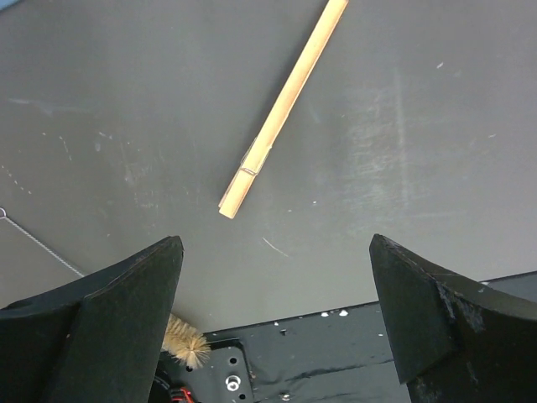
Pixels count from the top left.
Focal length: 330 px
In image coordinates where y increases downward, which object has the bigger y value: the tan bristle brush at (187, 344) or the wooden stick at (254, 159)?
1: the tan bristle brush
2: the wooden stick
1
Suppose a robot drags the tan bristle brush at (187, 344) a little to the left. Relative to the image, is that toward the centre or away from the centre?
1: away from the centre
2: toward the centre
1
